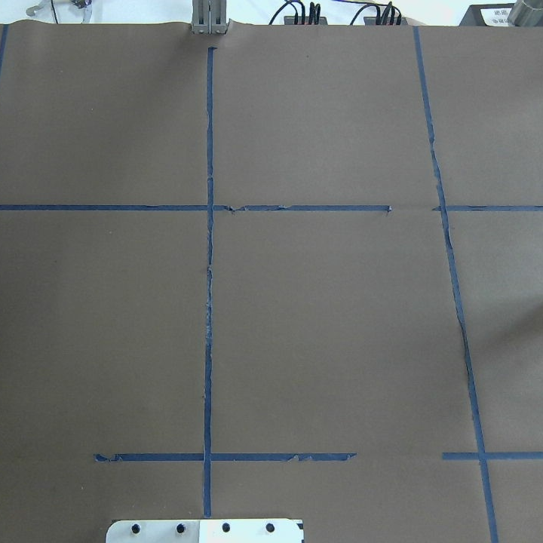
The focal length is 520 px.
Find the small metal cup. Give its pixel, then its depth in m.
(524, 13), 1.075 m
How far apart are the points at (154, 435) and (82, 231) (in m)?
0.355
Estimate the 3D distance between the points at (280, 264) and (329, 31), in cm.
50.7
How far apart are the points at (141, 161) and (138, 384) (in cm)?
39.3
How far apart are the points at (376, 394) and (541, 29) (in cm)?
81.6
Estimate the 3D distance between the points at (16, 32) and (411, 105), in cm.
77.1
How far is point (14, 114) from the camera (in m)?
0.960
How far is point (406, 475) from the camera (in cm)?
75.1
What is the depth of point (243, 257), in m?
0.865
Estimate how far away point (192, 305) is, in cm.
83.3
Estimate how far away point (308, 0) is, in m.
1.117
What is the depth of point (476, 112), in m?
0.971
